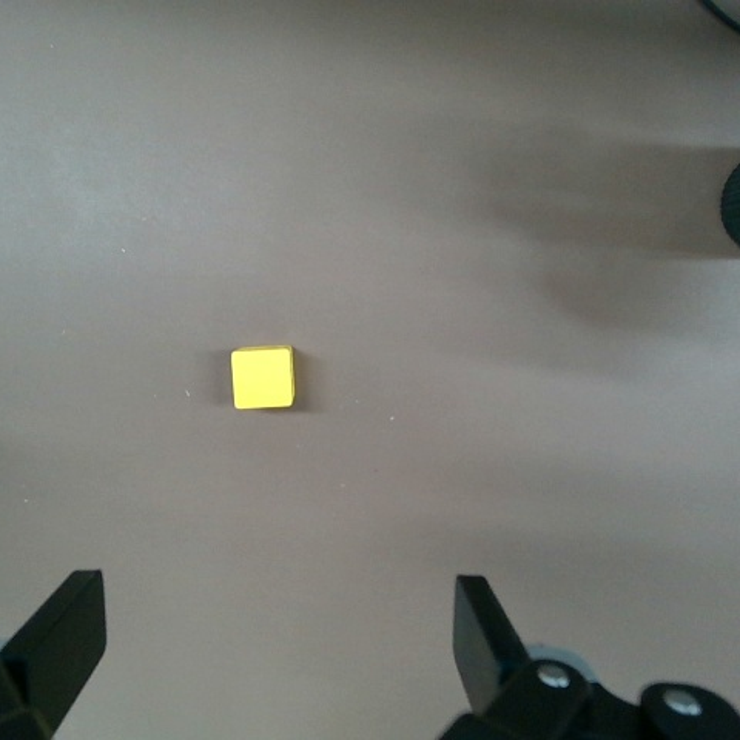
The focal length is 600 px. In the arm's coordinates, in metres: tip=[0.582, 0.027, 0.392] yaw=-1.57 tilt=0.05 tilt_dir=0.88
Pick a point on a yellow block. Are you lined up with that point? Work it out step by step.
Yellow block: pixel (261, 369)
Where the gripper would land: (325, 401)
Gap right in the picture ≈ -0.052 m
Gap up in the picture ≈ 0.034 m
Picture right, in the arm's axes = (cos(yaw), sin(yaw)) = (cos(-1.57), sin(-1.57)) = (0.001, -1.000)
Picture up, in the arm's axes = (-sin(yaw), cos(yaw)) = (1.000, 0.001)
Move = gap right · picture right + gap up · picture up = -0.052 · (0.001, -1.000) + 0.034 · (1.000, 0.001) = (0.034, 0.052) m
Goal = tip + move = (0.582, 0.027) + (0.034, 0.052) = (0.616, 0.079) m
Length of the move = √(0.034² + 0.052²) = 0.062 m
Lined up (within 0.02 m)? 0.062 ≥ 0.02, so no
